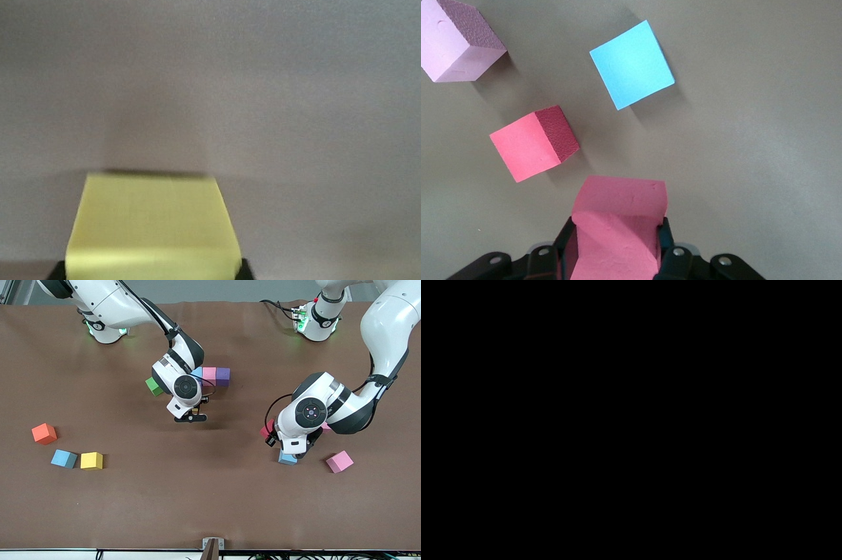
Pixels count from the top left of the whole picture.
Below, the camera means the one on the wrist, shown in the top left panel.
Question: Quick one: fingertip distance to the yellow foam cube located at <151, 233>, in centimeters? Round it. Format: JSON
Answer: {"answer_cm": 3}

